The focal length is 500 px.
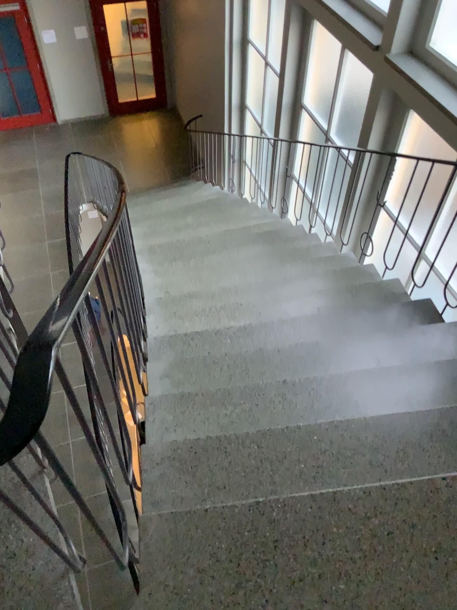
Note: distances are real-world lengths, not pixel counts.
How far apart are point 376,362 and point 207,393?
2.59 feet

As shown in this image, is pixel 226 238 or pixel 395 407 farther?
pixel 226 238

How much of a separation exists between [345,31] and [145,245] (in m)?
2.41

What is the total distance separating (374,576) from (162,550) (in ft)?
1.84

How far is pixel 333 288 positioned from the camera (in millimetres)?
3252

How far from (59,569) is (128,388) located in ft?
1.86

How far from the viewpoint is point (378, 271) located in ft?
11.8

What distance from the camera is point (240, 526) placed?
4.55ft

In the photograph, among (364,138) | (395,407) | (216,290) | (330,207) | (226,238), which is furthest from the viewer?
(226,238)

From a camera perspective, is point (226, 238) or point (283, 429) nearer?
point (283, 429)

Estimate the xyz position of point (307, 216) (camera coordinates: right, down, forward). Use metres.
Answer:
(0.75, -0.77, 4.77)

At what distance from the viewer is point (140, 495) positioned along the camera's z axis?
1.57m

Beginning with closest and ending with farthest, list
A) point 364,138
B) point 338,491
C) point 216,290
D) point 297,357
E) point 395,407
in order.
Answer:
point 338,491, point 395,407, point 297,357, point 216,290, point 364,138

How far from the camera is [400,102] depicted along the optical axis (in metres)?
3.50

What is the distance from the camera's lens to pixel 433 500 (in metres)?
1.45

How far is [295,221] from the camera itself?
4992 millimetres

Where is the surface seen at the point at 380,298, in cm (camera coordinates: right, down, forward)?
(92, 0, 303)

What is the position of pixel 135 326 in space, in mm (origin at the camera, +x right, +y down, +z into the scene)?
(-370, 112, 2031)

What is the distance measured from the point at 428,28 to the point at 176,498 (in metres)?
3.11

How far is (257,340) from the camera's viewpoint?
260cm

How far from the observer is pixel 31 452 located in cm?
104

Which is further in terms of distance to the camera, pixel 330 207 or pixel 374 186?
pixel 330 207

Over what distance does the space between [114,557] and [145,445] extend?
0.66 m
